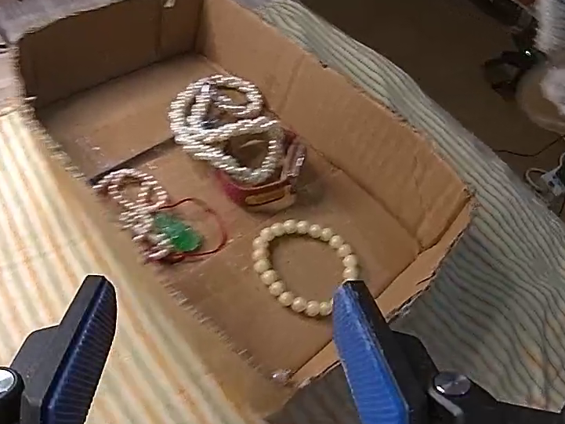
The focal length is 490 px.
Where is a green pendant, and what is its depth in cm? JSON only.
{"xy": [178, 231], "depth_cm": 27.1}
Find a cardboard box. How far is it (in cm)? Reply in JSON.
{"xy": [103, 72], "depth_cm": 34.5}
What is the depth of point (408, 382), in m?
0.076
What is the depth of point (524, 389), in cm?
23.2
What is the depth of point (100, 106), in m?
0.332
